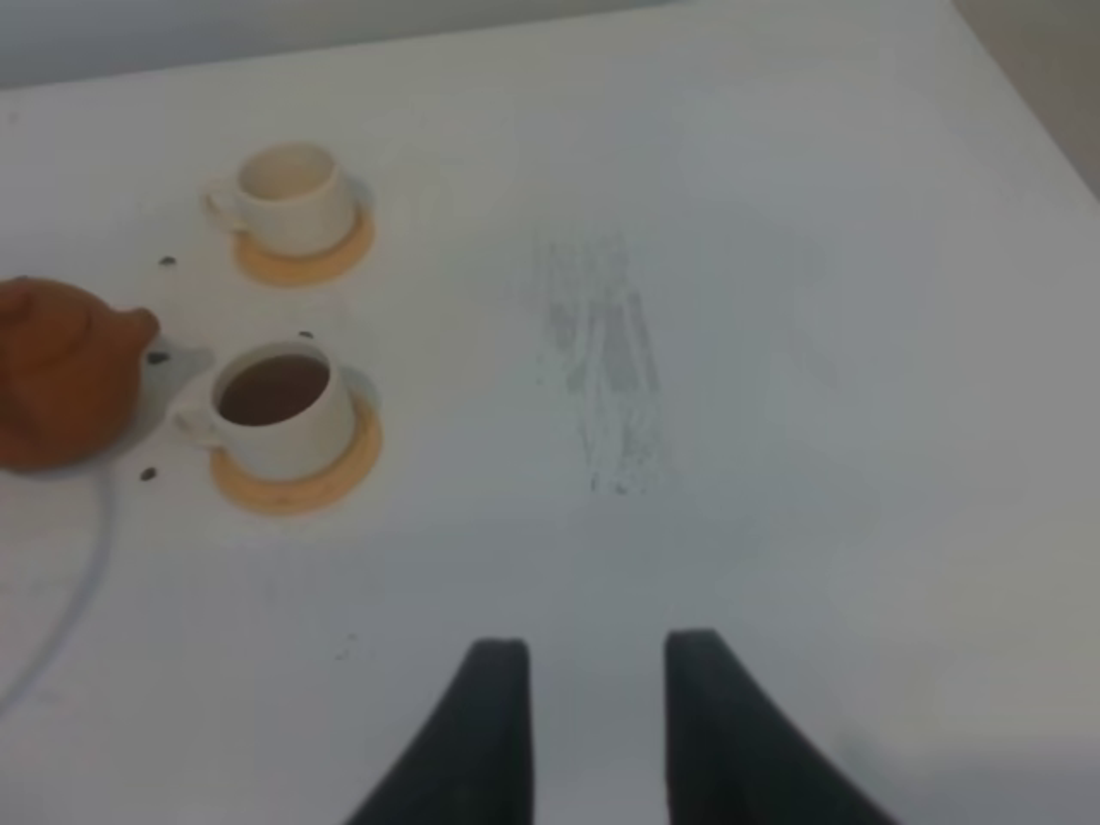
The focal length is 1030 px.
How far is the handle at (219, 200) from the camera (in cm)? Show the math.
Actual span: about 2.4 cm
Edges: (214, 183), (228, 231)
Span in the image = sqrt((228 - 214)^2 + (231 - 183)^2) = 50 px
Distance = focal length * actual span / span in the image = 1030 * 2.4 / 50 = 49.4 cm
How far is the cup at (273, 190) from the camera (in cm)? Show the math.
Actual span: about 5.5 cm
Edges: (251, 156), (314, 253)
Span in the image = sqrt((314 - 251)^2 + (253 - 156)^2) = 116 px
Distance = focal length * actual span / span in the image = 1030 * 5.5 / 116 = 48.8 cm
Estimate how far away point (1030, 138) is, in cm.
54.3
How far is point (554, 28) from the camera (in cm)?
65.8
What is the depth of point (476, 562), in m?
0.398
